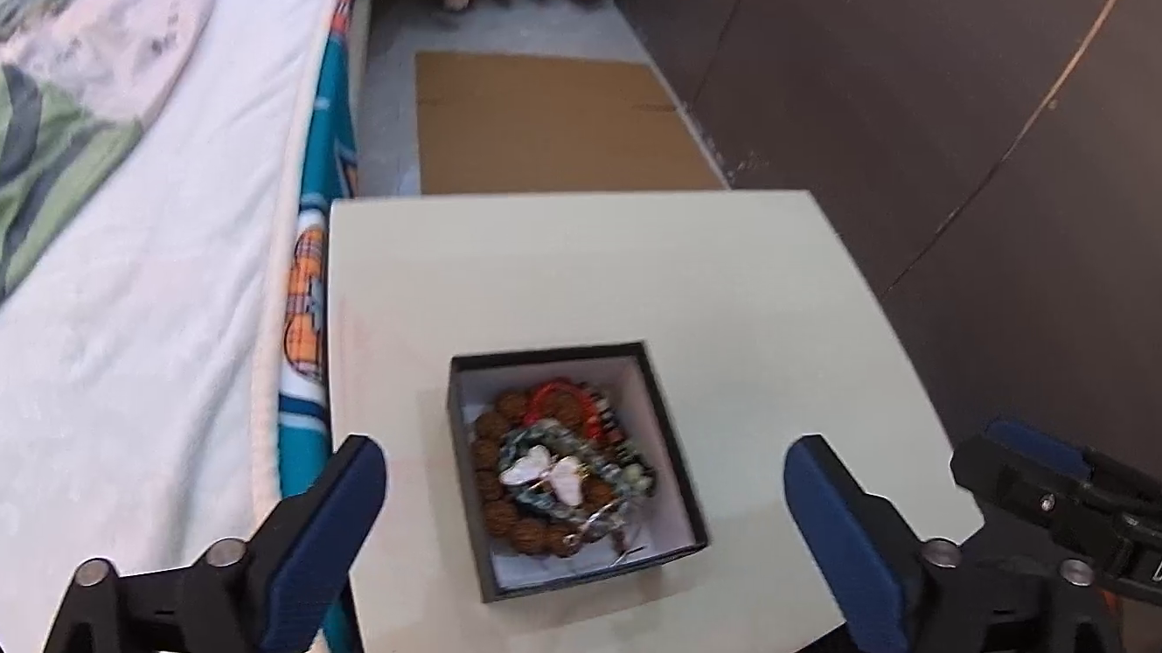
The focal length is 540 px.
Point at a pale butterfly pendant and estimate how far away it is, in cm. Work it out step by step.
Position in the image: (536, 466)
Edge pixels: (515, 462), (581, 484)
Apparent span = sqrt((581 - 515)^2 + (484 - 462)^2) = 70 px
Real span: about 3.5 cm
Depth = focal length * real span / apparent span = 540 * 3.5 / 70 = 27.0 cm
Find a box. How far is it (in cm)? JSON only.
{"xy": [672, 529], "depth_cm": 25.5}
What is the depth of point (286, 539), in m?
0.07
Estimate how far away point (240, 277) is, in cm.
30.5
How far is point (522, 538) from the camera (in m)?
0.23
